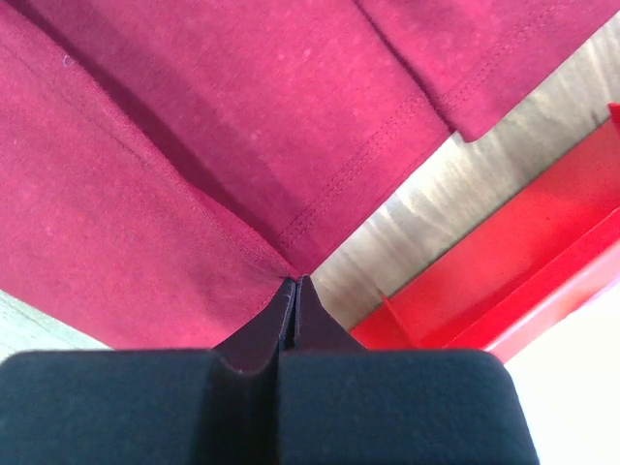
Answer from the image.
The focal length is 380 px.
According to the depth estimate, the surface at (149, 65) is 5.7 inches from the camera.
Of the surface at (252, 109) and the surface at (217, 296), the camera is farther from the surface at (217, 296).
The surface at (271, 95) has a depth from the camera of 6.3 inches.
